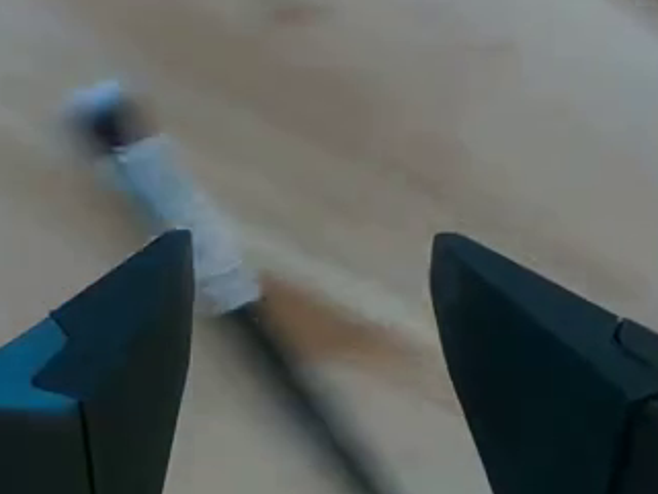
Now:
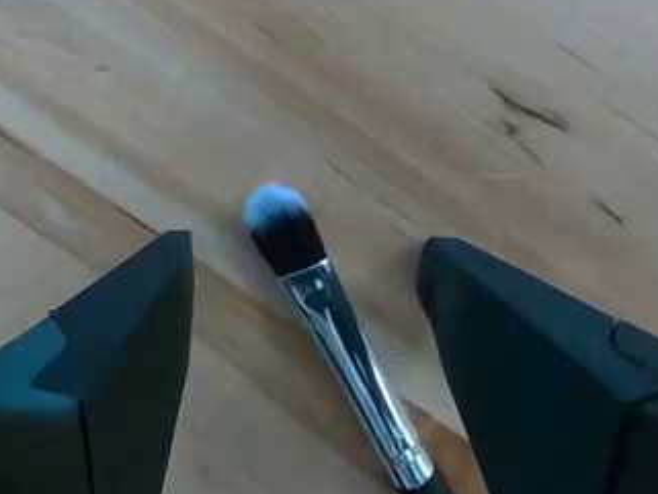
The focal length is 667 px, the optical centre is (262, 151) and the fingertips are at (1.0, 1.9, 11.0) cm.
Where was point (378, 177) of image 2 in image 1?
[180, 68]
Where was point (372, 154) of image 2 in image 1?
[173, 48]
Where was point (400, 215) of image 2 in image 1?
[202, 93]
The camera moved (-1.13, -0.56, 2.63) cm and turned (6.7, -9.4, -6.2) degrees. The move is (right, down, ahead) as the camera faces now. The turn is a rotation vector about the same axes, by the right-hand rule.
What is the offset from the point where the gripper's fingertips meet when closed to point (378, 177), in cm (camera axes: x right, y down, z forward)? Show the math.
Match in image 1: (180, 68)
Lens distortion: small
Corrected for the turn = (180, 68) rotated by (-6.7, 9.4, 6.2) degrees = (295, 144)
Shift in x = 295 − 378 = -83 px
Pixels from centre = 295 − 262 = 33 px
Depth = (focal length × move right − pixels from centre × move ahead) / shift = (667 × (-1.13) − 33 × 2.63) / (-83) = (-753.71 − 86.79) / (-83) = -840.5 / (-83) = 10.1 cm
Right of the camera = (x − centre x) × depth / focal length = (378 − 262) × 10.1 / 667 = 1.8 cm
Down from the camera = (y − centre y) × depth / focal length = (177 − 151) × 10.1 / 667 = 0.4 cm
From the fingertips = (right, down, depth) − fingertips = (1.8, 0.4, 10.1) − (1.0, 1.9, 11.0) = (0.8, -1.5, -0.9) cm
Between the fingers? maybe
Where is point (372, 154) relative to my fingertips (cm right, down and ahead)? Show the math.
Match in image 1: (173, 48)
Lens distortion: small
Corrected for the turn = (173, 48) rotated by (-6.7, 9.4, 6.2) degrees = (290, 124)
Shift in x = 290 − 372 = -82 px
Pixels from centre = 290 − 262 = 28 px
Depth = (focal length × move right − pixels from centre × move ahead) / shift = (667 × (-1.13) − 28 × 2.63) / (-82) = (-753.71 − 73.64) / (-82) = -827.35 / (-82) = 10.1 cm
Right of the camera = (x − centre x) × depth / focal length = (372 − 262) × 10.1 / 667 = 1.7 cm
Down from the camera = (y − centre y) × depth / focal length = (154 − 151) × 10.1 / 667 = 0.0 cm
From the fingertips = (right, down, depth) − fingertips = (1.7, 0.0, 10.1) − (1.0, 1.9, 11.0) = (0.7, -1.9, -0.9) cm
Between the fingers? no
